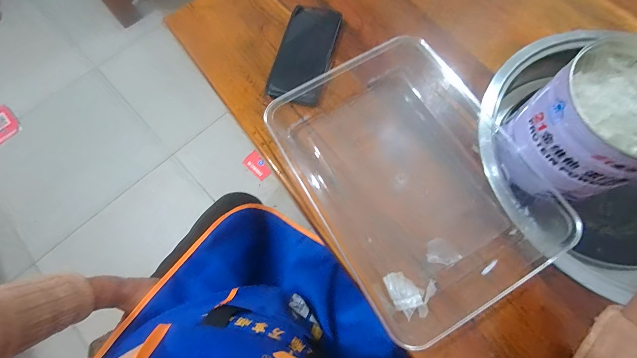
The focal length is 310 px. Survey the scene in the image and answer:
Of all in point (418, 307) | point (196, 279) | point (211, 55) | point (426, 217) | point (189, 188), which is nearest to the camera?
point (418, 307)

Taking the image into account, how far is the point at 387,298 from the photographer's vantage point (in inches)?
13.61

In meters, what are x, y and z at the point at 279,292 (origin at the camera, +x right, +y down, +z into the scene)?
(-0.068, 0.199, 0.546)

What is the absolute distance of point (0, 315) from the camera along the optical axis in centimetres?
32.6

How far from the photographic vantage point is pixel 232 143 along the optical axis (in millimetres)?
1415

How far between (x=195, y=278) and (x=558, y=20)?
0.720 metres

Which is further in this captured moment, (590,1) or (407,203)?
(590,1)

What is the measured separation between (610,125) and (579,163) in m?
0.050

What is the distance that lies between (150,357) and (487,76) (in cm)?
50.9

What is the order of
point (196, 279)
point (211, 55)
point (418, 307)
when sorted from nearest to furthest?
point (418, 307)
point (211, 55)
point (196, 279)

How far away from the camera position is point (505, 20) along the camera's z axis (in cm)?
47.8

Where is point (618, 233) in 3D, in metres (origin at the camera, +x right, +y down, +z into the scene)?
(0.405, 0.073, 0.408)

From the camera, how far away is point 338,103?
436 millimetres

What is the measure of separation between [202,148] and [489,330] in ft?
4.187

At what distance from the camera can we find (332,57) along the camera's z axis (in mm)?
454

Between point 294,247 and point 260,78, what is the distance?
356 mm

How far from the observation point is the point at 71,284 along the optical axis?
39.6 centimetres

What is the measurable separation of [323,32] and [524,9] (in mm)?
327

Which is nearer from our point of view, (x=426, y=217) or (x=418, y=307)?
(x=418, y=307)

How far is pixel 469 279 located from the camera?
1.145 feet

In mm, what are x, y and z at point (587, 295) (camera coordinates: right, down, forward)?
(299, 129, 339)

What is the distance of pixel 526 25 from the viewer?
0.473m

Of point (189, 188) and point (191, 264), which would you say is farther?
point (189, 188)
